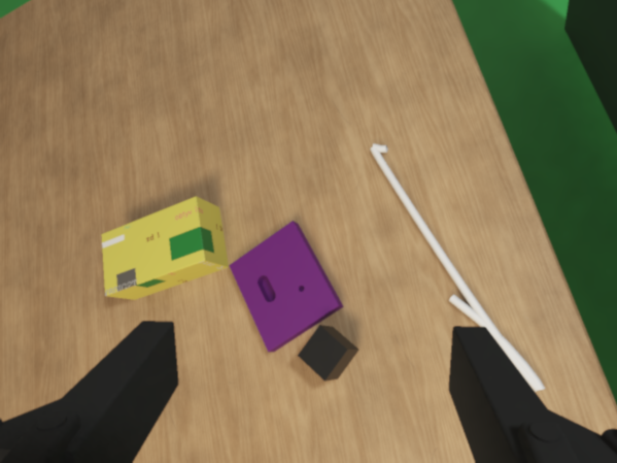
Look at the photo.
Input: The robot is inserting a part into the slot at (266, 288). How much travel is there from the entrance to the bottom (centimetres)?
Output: 0.9
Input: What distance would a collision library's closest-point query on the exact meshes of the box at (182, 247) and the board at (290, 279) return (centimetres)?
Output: 0.7
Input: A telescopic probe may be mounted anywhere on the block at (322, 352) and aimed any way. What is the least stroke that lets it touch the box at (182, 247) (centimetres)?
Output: 12.1
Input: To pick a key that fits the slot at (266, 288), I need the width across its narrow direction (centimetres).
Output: 1.1
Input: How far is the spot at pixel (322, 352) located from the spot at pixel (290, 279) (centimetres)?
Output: 7.5
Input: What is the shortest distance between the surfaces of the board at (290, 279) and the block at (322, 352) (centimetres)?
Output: 0.9
